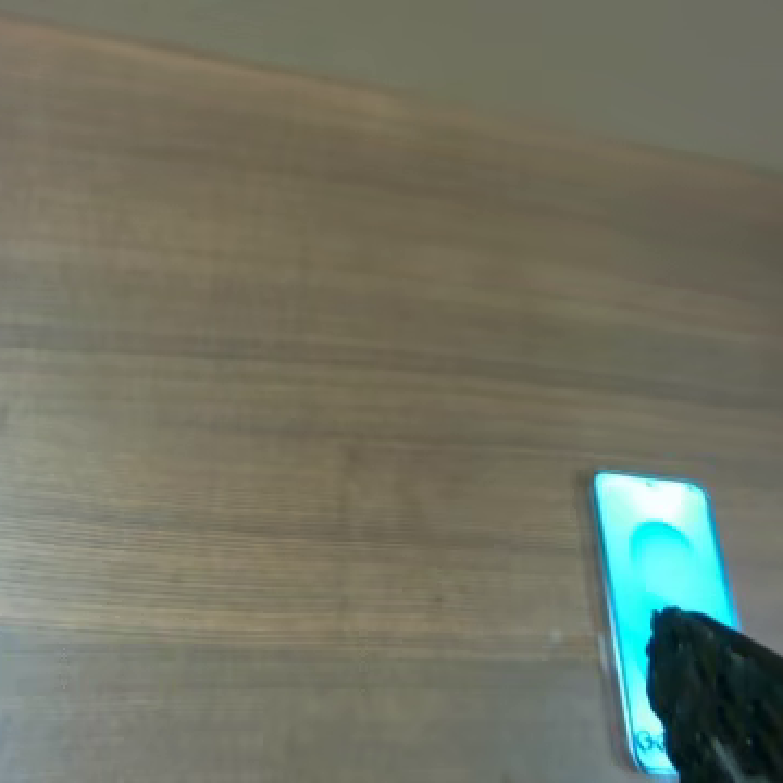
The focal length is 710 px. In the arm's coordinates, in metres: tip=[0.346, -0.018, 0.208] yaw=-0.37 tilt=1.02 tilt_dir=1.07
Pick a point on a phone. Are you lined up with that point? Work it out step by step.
Phone: at (660, 542)
Going straight down, the gripper lands at: (212, 761)
Offset right in the image ≈ 0.226 m
Offset up in the image ≈ 0.109 m
Image right, in the arm's axes = (cos(yaw), sin(yaw)) = (cos(-0.37), sin(-0.37)) = (0.932, -0.362)
Image up, in the arm's axes = (-sin(yaw), cos(yaw)) = (0.362, 0.932)
Move = offset right × image right + offset up × image up = 0.226 × (0.932, -0.362) + 0.109 × (0.362, 0.932) = (0.250, 0.020) m
Goal = tip + move = (0.346, -0.018) + (0.250, 0.020) = (0.596, 0.002) m
Length of the move = √(0.250² + 0.020²) = 0.251 m
Lined up (within 0.02 m)? 0.251 ≥ 0.02, so no
